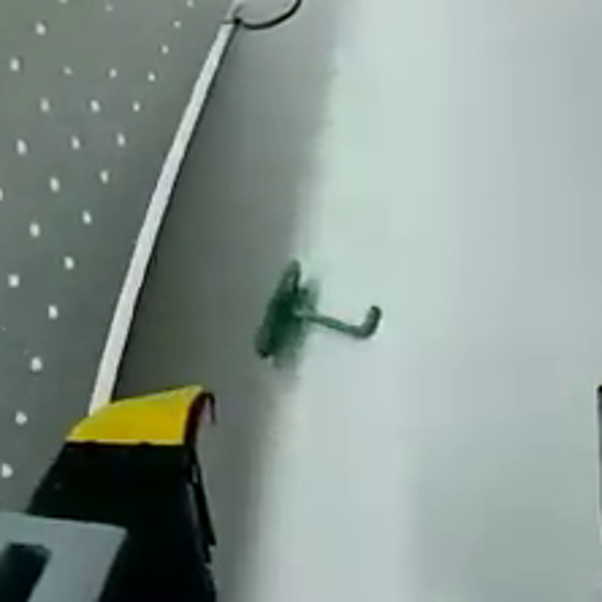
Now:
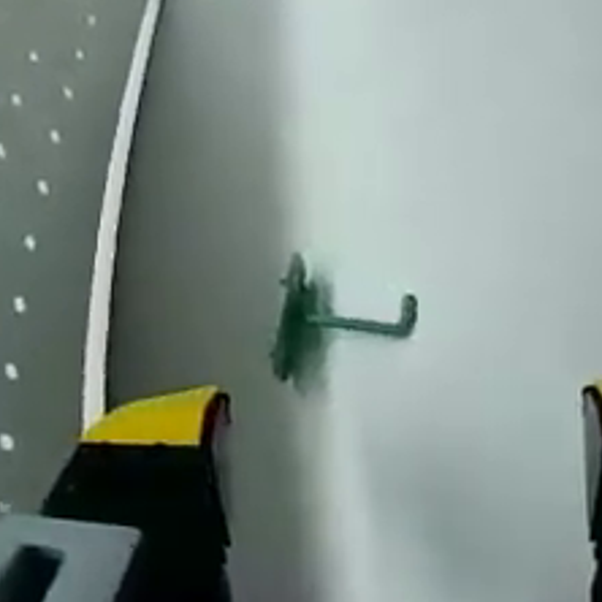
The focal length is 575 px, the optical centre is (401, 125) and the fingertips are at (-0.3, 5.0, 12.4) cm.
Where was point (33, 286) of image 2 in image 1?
[64, 294]
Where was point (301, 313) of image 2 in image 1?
[289, 306]
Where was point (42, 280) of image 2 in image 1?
[72, 292]
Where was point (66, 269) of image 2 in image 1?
[96, 286]
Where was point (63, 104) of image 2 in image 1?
[116, 146]
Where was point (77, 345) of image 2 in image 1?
[98, 343]
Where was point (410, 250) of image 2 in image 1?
[389, 269]
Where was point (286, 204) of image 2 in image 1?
[297, 224]
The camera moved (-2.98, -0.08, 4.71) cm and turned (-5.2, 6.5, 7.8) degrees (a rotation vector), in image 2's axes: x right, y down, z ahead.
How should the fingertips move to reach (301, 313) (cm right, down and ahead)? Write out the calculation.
Same point in image 1: (289, 306)
Lens distortion: small
Without the rotation = (289, 306) rotated by (5.2, -6.5, -7.8) degrees = (246, 272)
Shift in x = 246 - 301 = -55 px
Pixels from centre = 246 - 401 = -155 px
Depth = (focal length * move right - pixels from centre * move ahead) / shift = (575 * (-2.98) - (-155) * 4.71) / (-55) = (-1713.5 - (-730.05)) / (-55) = -983.45 / (-55) = 17.9 cm
Right of the camera ~ -3.3 cm
Down from the camera ~ 6.1 cm
From the fingertips = (right, down, depth) - fingertips = (-3.3, 6.1, 17.9) - (-0.3, 5.0, 12.4) = (-3.0, 1.1, 5.5) cm
Between the fingers? no
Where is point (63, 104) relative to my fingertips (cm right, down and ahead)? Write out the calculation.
Same point in image 1: (116, 146)
Lens distortion: too large to triangulate
Estimated depth ~ 22.6 cm
Right of the camera ~ -15.1 cm
Down from the camera ~ -0.9 cm
From the fingertips = (right, down, depth) - fingertips = (-15.1, -0.9, 22.6) - (-0.3, 5.0, 12.4) = (-14.8, -5.9, 10.2) cm
Between the fingers? no
